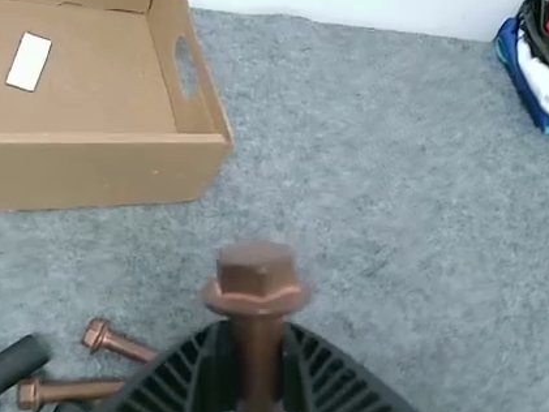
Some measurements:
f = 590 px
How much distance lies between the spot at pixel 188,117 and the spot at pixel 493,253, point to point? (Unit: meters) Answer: around 0.275 m
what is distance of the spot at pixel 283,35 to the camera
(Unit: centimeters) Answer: around 54.2 cm
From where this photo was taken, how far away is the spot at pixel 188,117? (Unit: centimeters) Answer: around 41.5 cm
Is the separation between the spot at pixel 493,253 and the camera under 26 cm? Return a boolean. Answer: false
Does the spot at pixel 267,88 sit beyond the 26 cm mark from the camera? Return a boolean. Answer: true
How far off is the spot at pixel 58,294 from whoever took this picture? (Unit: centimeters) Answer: around 33.6 cm
